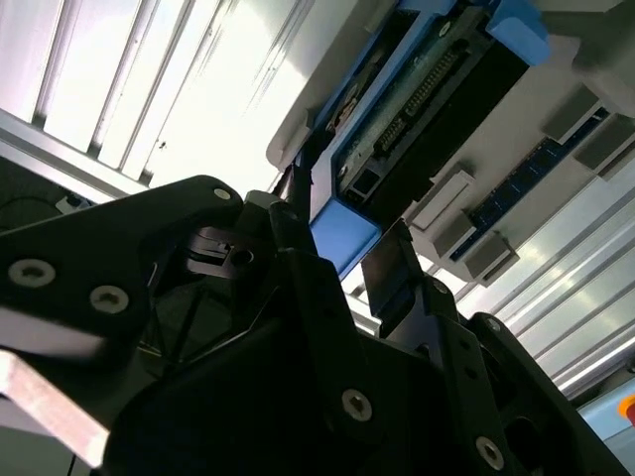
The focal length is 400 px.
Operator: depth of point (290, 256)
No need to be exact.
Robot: Around 9 centimeters
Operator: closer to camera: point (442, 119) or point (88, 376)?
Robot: Point (88, 376)
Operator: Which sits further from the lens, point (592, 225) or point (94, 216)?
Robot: Point (592, 225)
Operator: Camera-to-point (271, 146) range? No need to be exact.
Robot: Around 28 centimeters
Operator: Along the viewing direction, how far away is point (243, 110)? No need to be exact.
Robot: Around 27 centimeters
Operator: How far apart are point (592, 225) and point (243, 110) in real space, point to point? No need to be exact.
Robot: Around 29 centimeters
